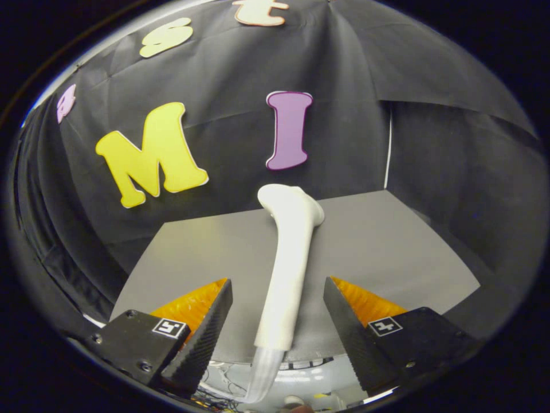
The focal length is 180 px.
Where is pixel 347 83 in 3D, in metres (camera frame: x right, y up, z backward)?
(0.228, 0.456, -0.426)

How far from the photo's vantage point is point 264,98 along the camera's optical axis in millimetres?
463

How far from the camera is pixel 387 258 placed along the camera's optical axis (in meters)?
0.204

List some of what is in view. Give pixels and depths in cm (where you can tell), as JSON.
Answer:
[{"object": "pale ribbed hose", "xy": [263, 373]}, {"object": "white steamer", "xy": [286, 270]}, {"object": "grey worktop", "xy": [395, 252], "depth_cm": 20.9}]

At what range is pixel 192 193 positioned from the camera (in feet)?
1.871

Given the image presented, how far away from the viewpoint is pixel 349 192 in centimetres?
66.5

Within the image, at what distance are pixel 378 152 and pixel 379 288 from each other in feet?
1.790

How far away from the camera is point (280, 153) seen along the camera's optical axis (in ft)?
1.932

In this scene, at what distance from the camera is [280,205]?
10.48 inches

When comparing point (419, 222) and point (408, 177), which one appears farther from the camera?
point (408, 177)

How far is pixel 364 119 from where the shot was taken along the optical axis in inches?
18.98

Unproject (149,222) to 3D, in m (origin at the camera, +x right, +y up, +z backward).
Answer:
(-0.475, -0.065, -0.576)

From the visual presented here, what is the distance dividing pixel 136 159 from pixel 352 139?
710 millimetres

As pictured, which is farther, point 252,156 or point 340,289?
point 252,156

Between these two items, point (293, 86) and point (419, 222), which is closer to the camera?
point (419, 222)

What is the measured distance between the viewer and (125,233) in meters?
0.569

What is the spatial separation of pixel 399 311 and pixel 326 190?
0.639 meters

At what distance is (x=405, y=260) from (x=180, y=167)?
0.609 meters
